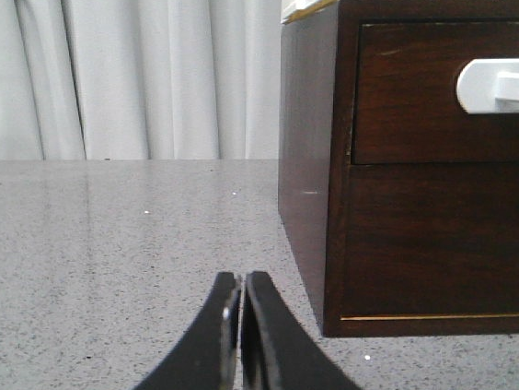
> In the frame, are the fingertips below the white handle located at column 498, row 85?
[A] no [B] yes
[B]
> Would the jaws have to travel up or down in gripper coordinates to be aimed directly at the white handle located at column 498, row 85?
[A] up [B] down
[A]
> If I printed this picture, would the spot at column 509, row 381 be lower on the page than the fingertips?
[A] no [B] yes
[B]
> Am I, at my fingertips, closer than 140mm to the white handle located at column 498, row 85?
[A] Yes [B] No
[B]
